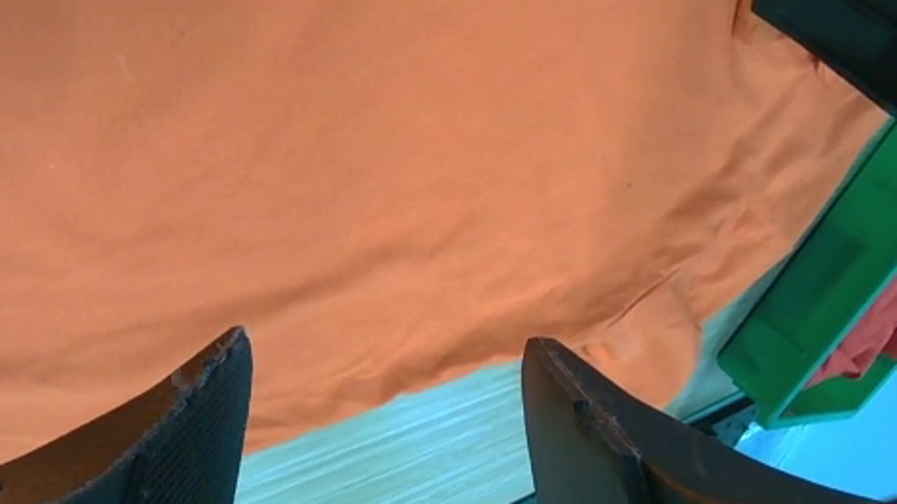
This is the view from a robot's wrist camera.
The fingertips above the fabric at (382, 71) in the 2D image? No.
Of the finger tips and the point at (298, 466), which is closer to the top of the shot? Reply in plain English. The finger tips are nearer the top of the shot than the point at (298, 466).
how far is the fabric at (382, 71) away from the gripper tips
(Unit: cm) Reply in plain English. Straight-line range from the fingertips to the fabric at (382, 71): 12 cm.
